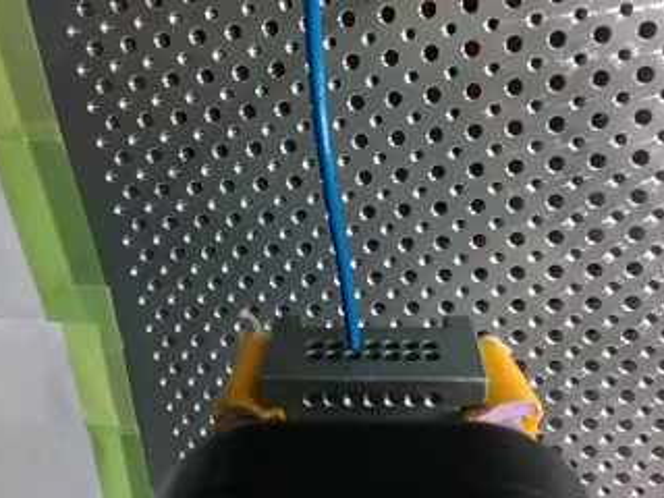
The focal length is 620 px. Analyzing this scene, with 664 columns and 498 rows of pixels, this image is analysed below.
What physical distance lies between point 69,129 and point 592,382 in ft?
1.104

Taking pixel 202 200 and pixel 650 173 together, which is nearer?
pixel 650 173

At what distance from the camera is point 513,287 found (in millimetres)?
347

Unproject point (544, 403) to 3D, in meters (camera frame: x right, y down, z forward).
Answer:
(0.128, 0.093, 0.369)

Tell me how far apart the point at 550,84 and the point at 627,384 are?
0.178 metres

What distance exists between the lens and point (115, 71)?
1.155 ft

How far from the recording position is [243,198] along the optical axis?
1.190ft

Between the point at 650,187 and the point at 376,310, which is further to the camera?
the point at 376,310

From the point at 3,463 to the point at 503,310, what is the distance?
0.405 m

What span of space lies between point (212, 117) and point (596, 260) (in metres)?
0.224

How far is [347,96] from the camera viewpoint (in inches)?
12.93

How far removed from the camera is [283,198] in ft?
1.184

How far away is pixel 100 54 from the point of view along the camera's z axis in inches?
13.81

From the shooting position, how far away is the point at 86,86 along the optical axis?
0.359 metres

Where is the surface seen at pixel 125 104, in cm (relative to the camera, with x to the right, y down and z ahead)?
(-11.5, -8.1, 36.0)

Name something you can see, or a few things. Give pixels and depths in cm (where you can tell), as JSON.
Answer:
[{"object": "connector", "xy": [374, 360]}, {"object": "perforated table", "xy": [594, 208], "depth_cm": 32.1}]

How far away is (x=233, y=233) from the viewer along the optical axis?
372mm

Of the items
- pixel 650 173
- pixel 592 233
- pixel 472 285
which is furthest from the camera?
pixel 472 285
